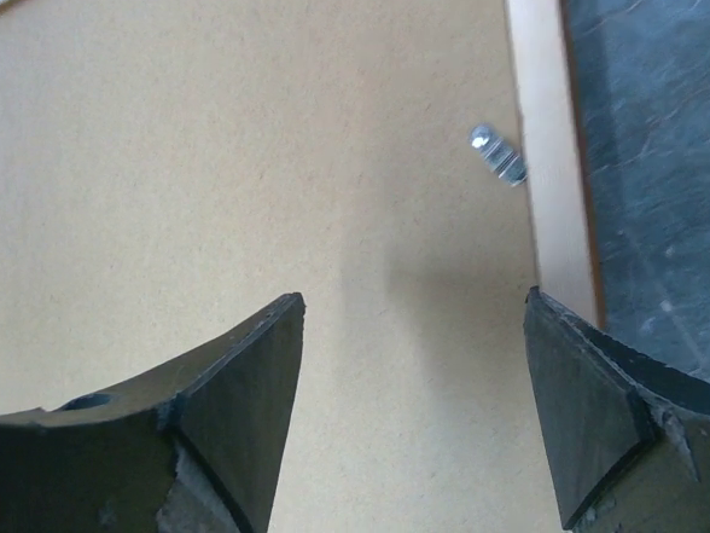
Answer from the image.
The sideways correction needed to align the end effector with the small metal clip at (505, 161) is 0.03 metres to the right.
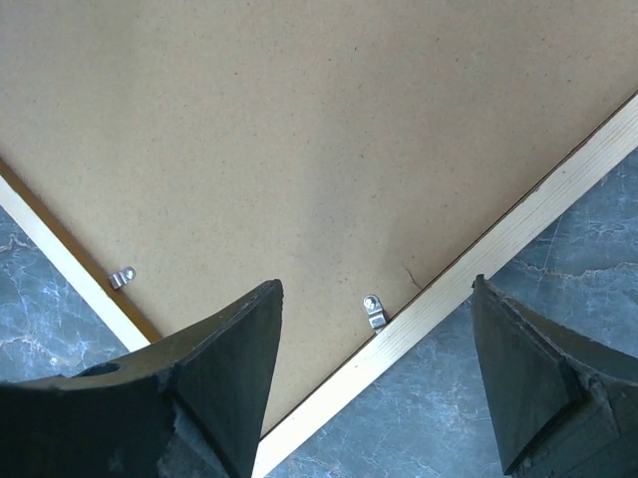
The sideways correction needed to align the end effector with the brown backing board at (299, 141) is 0.04 metres to the left.
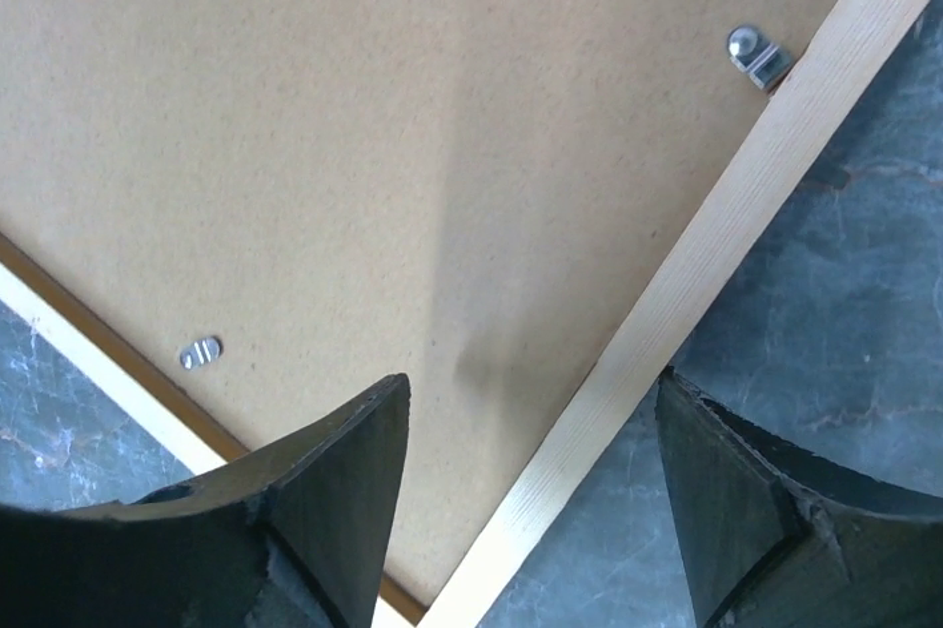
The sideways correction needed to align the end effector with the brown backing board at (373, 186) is 0.05 metres to the left.
